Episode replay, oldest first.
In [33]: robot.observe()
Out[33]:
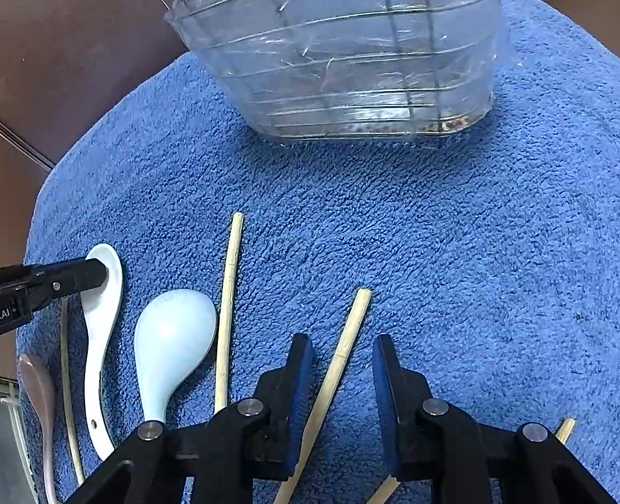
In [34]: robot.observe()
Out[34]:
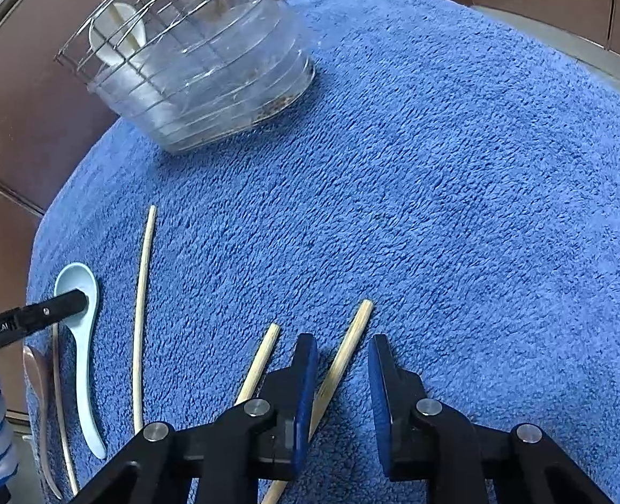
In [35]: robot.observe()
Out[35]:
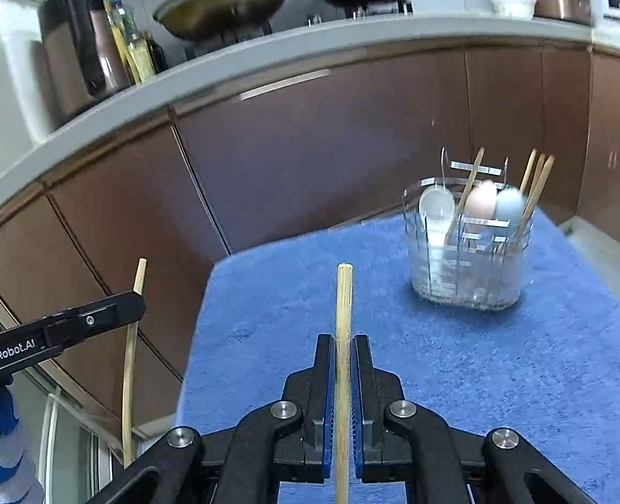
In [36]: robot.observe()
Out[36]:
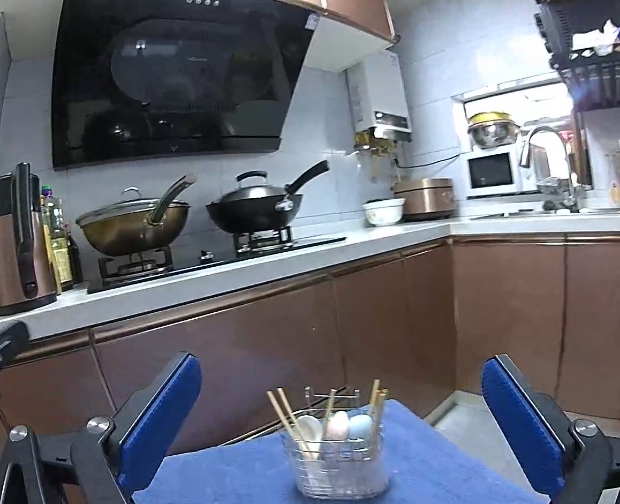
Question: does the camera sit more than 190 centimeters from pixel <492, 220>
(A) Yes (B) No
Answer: (B)

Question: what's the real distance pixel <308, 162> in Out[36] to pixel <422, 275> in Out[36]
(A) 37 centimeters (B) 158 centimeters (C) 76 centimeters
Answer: (C)

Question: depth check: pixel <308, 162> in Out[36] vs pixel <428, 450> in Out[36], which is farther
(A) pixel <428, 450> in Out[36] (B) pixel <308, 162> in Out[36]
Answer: (B)

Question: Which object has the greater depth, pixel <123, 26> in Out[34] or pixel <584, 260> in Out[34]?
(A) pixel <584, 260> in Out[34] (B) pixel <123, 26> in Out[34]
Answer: (B)

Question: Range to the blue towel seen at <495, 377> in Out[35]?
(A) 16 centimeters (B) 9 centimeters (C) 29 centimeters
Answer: (C)

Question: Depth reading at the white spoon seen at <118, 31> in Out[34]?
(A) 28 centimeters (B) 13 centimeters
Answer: (B)

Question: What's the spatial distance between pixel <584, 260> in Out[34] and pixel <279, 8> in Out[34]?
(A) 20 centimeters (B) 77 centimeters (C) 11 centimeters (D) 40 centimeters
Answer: (A)

